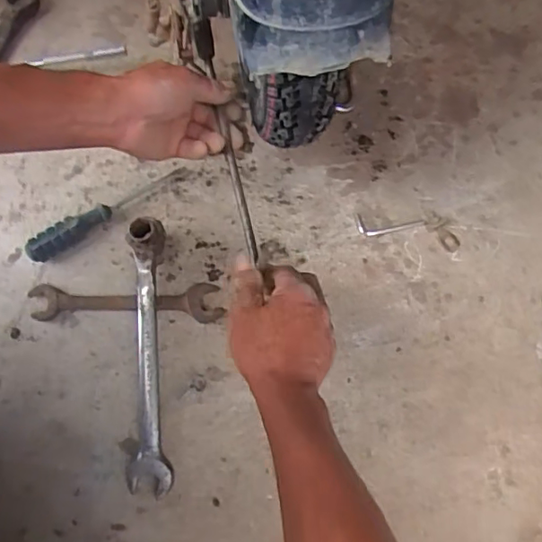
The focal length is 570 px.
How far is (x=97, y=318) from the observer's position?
1.977 ft

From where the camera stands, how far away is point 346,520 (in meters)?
0.310

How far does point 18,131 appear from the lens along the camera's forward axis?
17.60 inches

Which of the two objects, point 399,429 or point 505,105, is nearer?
point 399,429

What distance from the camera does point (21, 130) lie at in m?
0.448

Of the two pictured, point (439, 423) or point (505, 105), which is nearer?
point (439, 423)

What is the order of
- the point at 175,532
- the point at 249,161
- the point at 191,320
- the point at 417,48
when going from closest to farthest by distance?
the point at 175,532 → the point at 191,320 → the point at 249,161 → the point at 417,48

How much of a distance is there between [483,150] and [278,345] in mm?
429

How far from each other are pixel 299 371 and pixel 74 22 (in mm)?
590

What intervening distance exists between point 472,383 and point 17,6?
2.346ft

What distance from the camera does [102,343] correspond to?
59.7 cm

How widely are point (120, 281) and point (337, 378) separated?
10.09 inches

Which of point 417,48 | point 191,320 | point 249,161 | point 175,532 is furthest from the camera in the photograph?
point 417,48

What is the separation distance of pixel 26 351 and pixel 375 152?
0.455 metres

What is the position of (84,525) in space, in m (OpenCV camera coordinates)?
(-0.177, 0.242, 0.543)

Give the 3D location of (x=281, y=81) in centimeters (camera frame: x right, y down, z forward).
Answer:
(0.8, -13.9, 41.6)

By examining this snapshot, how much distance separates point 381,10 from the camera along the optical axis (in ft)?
1.164

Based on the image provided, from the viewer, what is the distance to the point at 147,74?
0.497 meters

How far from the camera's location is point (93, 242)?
634 millimetres

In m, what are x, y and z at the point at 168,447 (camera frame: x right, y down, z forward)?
(-0.102, 0.175, 0.566)

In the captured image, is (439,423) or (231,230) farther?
(231,230)

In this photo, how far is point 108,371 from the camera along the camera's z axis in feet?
1.942

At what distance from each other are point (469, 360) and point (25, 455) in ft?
1.517
